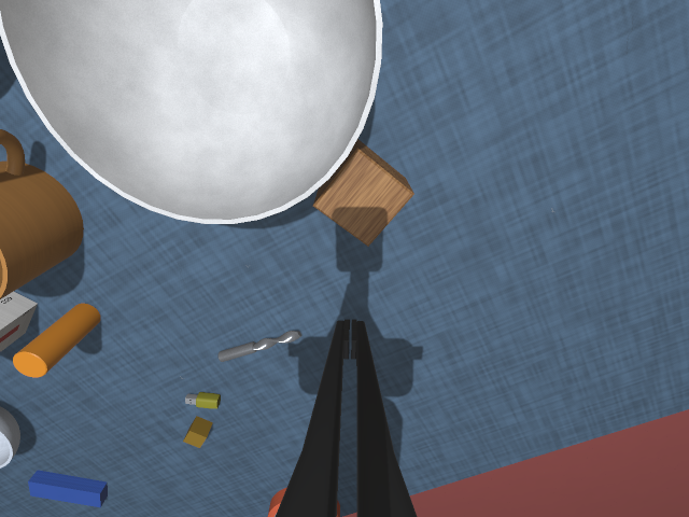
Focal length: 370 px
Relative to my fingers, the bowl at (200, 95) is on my left.
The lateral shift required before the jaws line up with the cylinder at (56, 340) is 24 cm to the left.
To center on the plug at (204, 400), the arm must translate left.
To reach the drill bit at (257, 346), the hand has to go left.
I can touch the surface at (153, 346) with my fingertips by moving 20 cm to the left, 15 cm down and 16 cm forward.
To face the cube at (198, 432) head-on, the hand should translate 16 cm to the left and 25 cm down.
